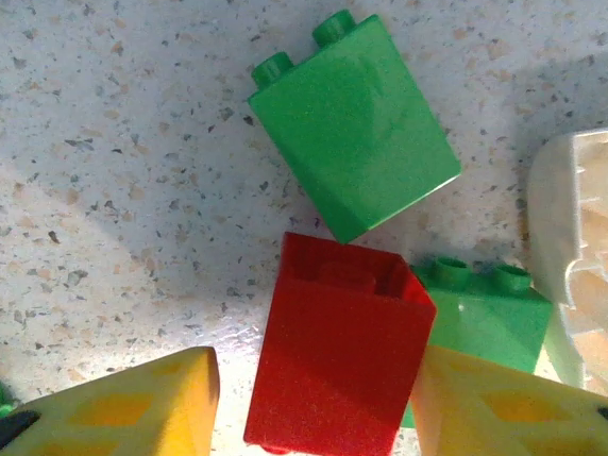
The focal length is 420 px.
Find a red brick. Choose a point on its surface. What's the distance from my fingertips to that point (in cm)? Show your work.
Where the fingertips would meet: at (313, 368), depth ≈ 9.3 cm
Red brick: at (338, 353), depth ≈ 8.1 cm
Ahead = object depth - fingertip depth = 8.1 - 9.3 = -1.2 cm
Right of the fingertips ≈ 0.5 cm
Down from the fingertips ≈ -0.7 cm
Distance = √(ahead² + right² + down²) = √((-1.2)² + 0.5² + (-0.7)²) = 1.5 cm
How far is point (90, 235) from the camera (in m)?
0.11
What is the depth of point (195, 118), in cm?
10.1
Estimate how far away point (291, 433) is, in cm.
8.4
